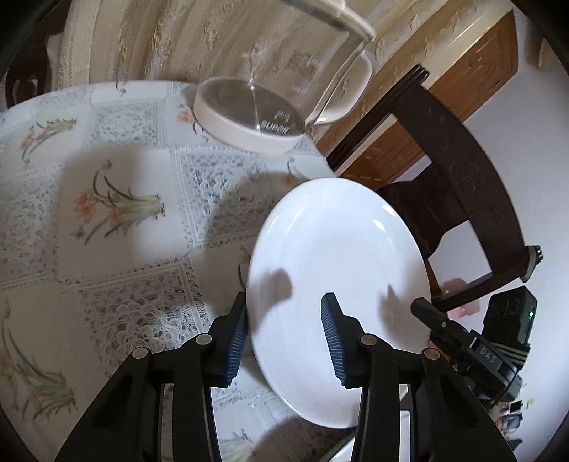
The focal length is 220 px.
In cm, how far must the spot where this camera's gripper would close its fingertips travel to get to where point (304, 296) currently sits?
2.3

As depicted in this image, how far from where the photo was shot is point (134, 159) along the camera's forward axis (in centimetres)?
14.6

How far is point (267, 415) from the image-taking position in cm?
11.1

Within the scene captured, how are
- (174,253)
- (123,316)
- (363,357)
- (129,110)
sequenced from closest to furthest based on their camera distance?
1. (363,357)
2. (123,316)
3. (174,253)
4. (129,110)

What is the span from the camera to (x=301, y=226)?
6.32 inches

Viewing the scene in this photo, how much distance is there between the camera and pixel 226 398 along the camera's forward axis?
0.106 m

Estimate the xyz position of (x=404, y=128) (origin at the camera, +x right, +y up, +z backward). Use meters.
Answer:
(0.198, 0.188, -0.290)

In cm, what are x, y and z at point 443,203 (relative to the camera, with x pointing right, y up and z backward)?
(25.9, 6.1, -28.7)

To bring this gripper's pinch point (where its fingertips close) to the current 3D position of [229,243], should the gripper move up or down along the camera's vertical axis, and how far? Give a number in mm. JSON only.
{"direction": "up", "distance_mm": 33}

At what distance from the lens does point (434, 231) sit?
310mm

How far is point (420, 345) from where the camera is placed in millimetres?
159

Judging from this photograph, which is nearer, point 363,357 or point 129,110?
point 363,357

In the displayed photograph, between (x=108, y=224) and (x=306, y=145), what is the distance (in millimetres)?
255

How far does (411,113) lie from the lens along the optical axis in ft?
0.883

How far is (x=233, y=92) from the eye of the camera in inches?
8.39

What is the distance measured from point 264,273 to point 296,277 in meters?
0.028

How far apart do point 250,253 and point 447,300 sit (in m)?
0.370

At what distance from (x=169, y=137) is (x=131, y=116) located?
0.060 meters

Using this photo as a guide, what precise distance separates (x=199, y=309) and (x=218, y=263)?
3.5 centimetres

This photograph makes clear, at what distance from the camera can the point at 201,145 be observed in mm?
188

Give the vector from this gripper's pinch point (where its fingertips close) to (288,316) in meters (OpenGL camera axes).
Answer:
(0.002, -0.014, -0.005)

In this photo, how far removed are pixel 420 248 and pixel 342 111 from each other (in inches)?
10.30

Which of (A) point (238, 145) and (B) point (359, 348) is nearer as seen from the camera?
(B) point (359, 348)

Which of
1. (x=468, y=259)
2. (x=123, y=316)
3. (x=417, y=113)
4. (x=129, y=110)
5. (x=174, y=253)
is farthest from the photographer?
(x=468, y=259)

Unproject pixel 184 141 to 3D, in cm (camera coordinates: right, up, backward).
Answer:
(-9.8, 9.7, -18.1)

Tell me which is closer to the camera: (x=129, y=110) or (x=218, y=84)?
(x=129, y=110)

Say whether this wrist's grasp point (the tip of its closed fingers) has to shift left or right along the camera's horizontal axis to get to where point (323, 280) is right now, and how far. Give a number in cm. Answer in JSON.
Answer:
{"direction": "right", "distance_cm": 2.9}
